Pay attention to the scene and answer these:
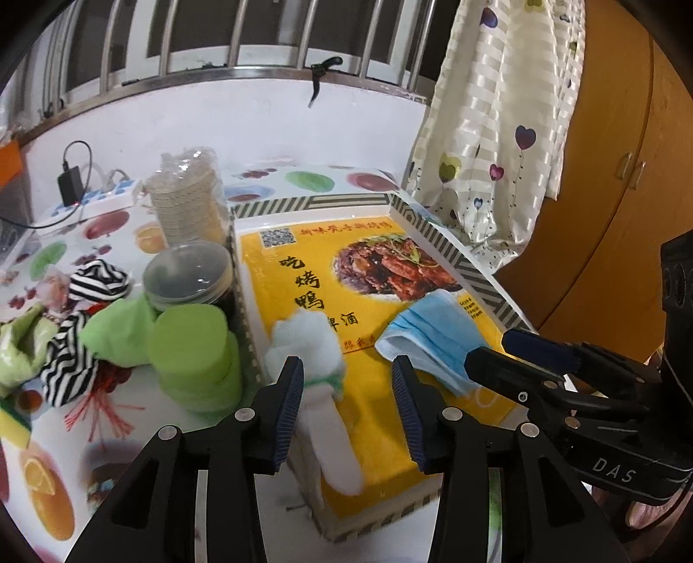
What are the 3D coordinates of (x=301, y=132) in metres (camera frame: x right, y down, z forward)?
(-0.094, -0.343, 0.485)

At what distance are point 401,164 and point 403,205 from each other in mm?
365

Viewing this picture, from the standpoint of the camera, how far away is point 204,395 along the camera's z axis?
0.128 metres

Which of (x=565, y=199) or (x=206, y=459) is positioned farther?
(x=565, y=199)

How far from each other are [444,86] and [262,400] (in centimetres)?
72.7

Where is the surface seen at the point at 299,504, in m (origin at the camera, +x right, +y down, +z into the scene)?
(-0.027, 0.125, 0.121)

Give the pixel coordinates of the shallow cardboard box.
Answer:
(438, 230)

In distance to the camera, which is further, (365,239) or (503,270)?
(503,270)

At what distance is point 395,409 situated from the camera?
0.173 m

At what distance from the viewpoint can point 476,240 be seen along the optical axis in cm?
69.1

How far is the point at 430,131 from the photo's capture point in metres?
0.568

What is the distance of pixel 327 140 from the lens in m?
0.520

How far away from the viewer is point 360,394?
0.585 ft

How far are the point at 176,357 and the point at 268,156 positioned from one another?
504 millimetres

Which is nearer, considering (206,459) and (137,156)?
(206,459)

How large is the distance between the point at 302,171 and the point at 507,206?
541 millimetres

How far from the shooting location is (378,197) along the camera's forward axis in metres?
0.358

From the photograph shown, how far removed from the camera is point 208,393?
0.423 feet
